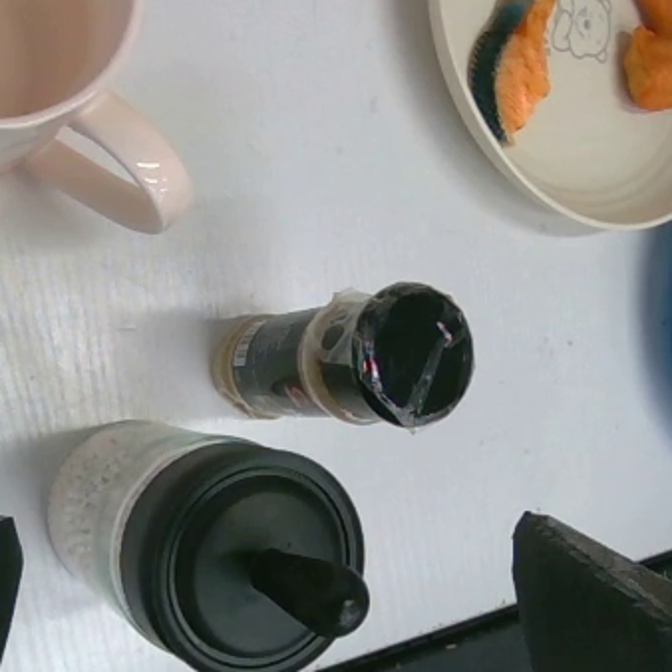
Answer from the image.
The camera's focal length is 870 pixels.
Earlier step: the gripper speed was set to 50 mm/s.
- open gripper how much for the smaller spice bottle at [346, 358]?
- 3.7 centimeters
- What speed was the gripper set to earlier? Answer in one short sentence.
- The gripper speed was set to 50 mm/s.
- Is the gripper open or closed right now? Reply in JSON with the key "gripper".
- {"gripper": "open"}
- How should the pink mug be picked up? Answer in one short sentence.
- Grip it gently by the handle and keep it upright.
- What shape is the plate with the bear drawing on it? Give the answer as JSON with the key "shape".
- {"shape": "round"}
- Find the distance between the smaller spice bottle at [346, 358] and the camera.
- 24.1 centimeters
